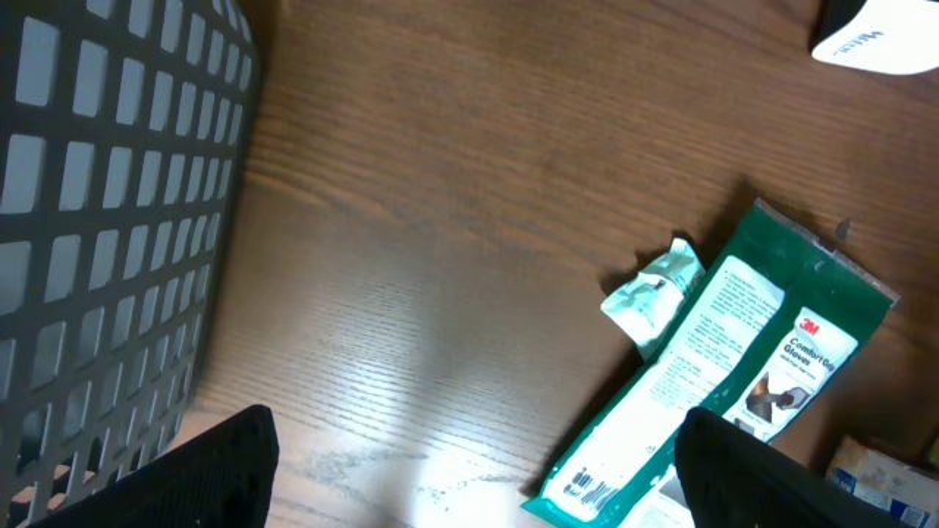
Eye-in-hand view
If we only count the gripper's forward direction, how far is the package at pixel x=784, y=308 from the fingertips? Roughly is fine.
0.22 m
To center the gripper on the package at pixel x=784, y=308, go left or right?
right
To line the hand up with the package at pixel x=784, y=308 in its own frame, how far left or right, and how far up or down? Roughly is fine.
right: 0.23 m; down: 0.11 m
